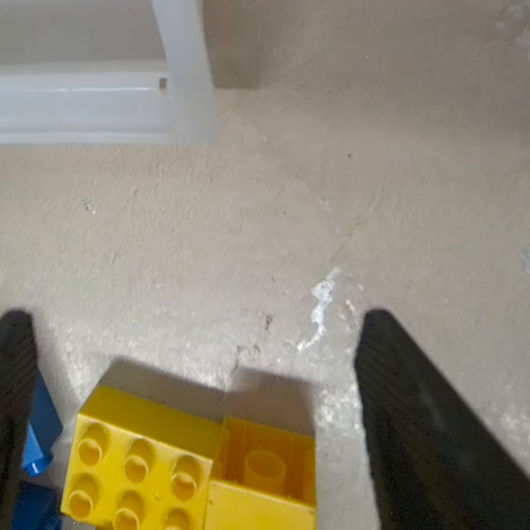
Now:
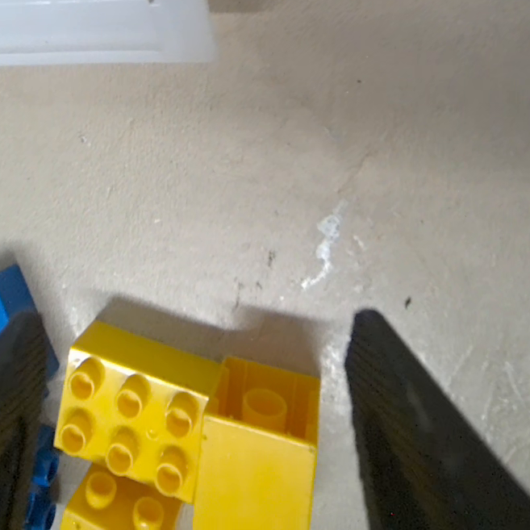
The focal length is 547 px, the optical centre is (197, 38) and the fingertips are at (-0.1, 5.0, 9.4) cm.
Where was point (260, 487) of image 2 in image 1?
out of view
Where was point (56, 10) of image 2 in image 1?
[71, 96]
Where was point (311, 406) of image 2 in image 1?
[309, 467]
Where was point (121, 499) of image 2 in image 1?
out of view
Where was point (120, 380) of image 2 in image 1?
[126, 445]
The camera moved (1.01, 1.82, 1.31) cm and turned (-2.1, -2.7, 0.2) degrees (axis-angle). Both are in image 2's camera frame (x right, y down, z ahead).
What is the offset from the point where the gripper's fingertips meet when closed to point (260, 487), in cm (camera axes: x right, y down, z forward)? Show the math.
In image 1: out of view, so can't triangulate
Depth ≈ 15.3 cm
Right of the camera ≈ 1.8 cm
Down from the camera ≈ 11.8 cm
From the fingertips = (right, down, depth) - fingertips = (1.8, 11.8, 15.3) - (-0.1, 5.0, 9.4) = (1.9, 6.8, 5.9) cm
Between the fingers? no
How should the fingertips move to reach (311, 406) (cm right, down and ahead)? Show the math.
In image 1: (309, 467)
Lens distortion: small, but non-square pixels can throw off triangulation
Depth ≈ 16.5 cm
Right of the camera ≈ 3.5 cm
Down from the camera ≈ 10.4 cm
From the fingertips = (right, down, depth) - fingertips = (3.5, 10.4, 16.5) - (-0.1, 5.0, 9.4) = (3.6, 5.4, 7.1) cm
Between the fingers? no
